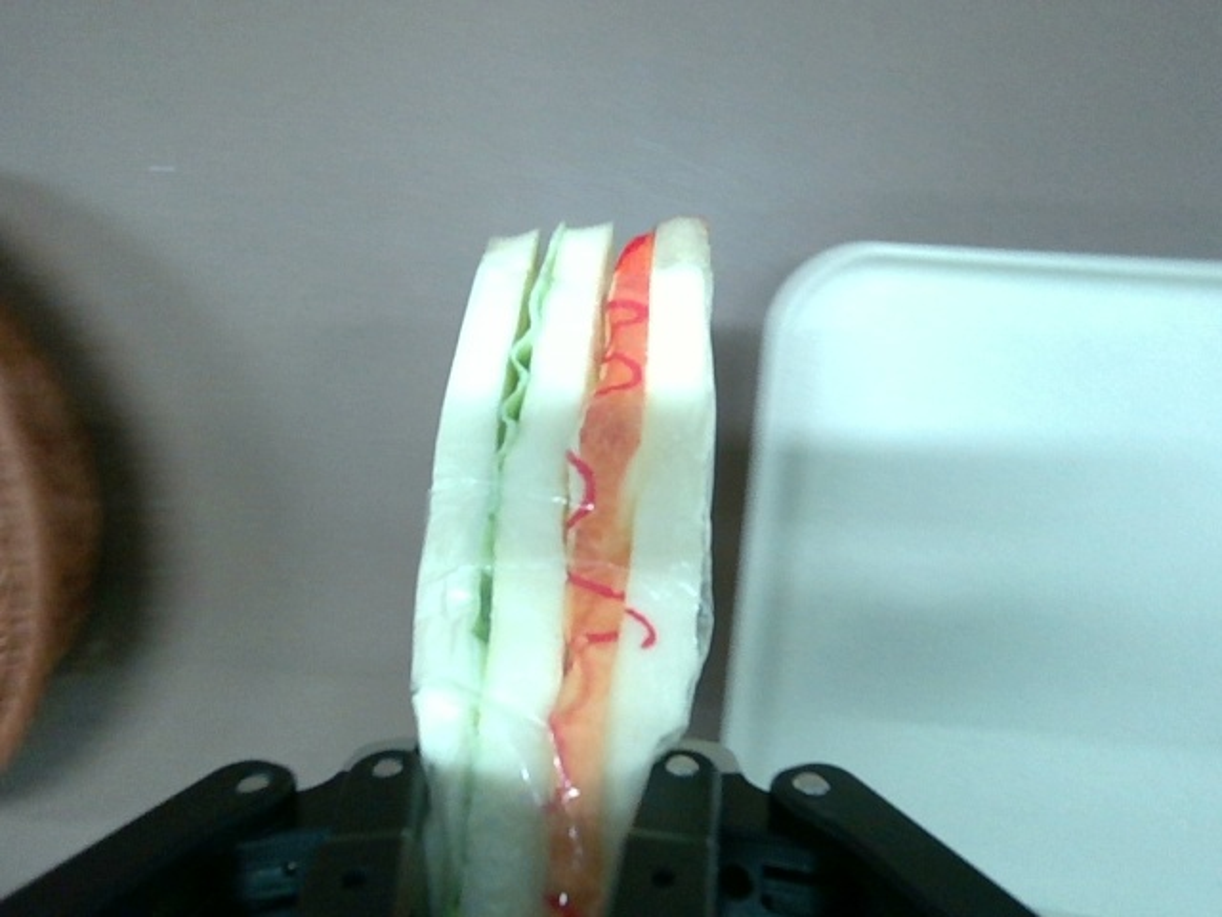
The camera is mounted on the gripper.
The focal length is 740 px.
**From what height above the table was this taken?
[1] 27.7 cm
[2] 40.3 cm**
[1] 27.7 cm

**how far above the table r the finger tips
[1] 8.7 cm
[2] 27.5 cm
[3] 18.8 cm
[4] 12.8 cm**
[4] 12.8 cm

